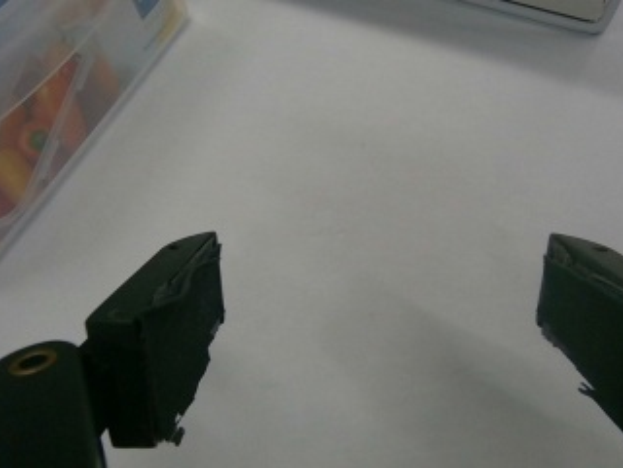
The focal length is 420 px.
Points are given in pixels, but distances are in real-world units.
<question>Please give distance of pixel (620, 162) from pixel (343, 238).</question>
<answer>About 11.5 centimetres apart.</answer>
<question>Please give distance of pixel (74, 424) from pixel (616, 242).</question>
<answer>About 16.6 centimetres apart.</answer>
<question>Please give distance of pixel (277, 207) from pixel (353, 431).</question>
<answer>About 8.5 centimetres apart.</answer>
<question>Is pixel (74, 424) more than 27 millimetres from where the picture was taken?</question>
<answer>Yep.</answer>
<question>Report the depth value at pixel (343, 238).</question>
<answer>15.8 centimetres, roughly.</answer>
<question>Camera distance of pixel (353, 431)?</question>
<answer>Close to 12.6 centimetres.</answer>
